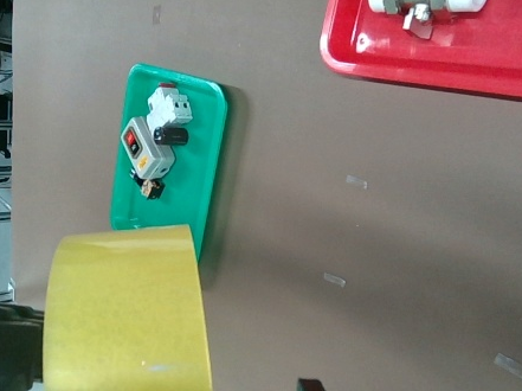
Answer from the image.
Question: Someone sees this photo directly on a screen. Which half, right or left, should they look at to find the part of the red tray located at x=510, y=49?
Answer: right

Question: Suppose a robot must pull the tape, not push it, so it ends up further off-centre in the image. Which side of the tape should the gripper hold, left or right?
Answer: left

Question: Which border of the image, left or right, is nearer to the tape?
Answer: left

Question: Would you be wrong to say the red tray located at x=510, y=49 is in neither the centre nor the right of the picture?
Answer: yes

